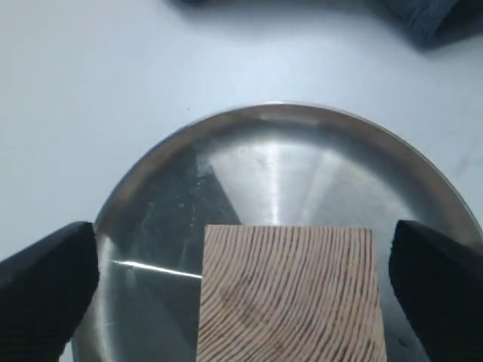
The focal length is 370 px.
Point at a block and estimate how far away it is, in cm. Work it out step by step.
Pixel: (290, 295)
Edges: (201, 293), (377, 293)
Apparent size = 377 - 201 = 176 px
Actual size ≈ 7.7 cm
Depth = focal length · actual size / apparent size = 370 · 7.7 / 176 = 16.2 cm
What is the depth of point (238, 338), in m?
0.16
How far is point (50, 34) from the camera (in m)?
0.36
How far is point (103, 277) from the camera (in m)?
0.25
